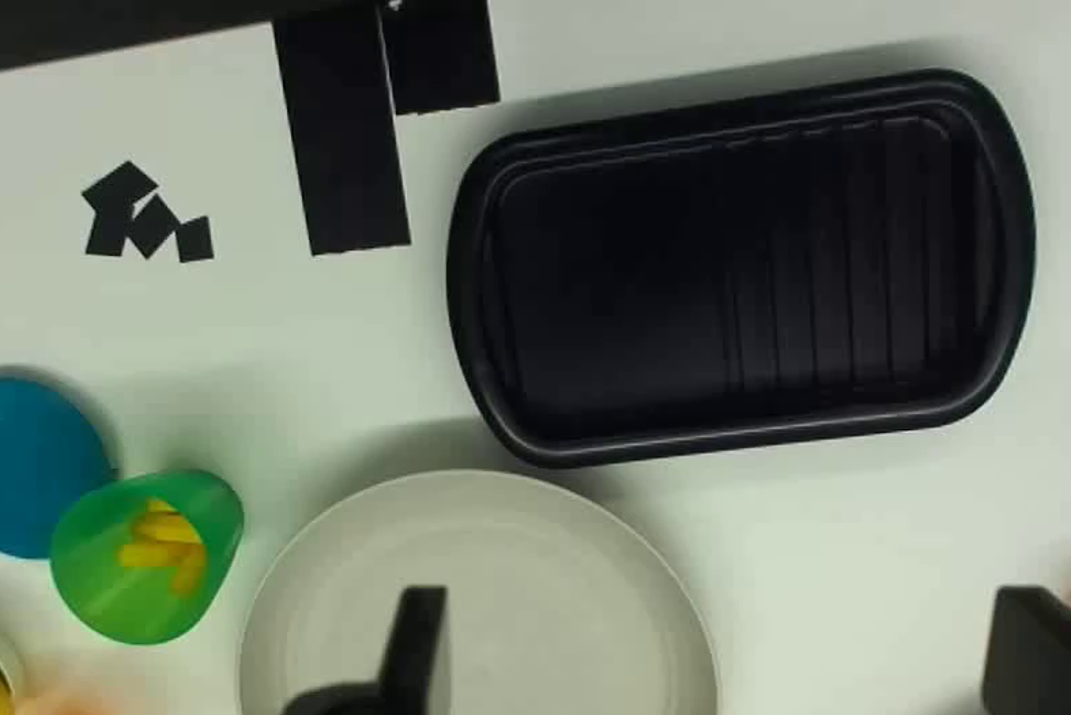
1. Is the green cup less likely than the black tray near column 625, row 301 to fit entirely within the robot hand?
No
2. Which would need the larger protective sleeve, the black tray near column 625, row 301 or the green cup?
The black tray
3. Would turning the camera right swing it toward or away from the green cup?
Away from
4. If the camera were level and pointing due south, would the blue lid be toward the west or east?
East
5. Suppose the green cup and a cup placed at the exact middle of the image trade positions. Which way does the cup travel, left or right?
Left
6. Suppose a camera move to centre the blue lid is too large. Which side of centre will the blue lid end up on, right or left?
Right
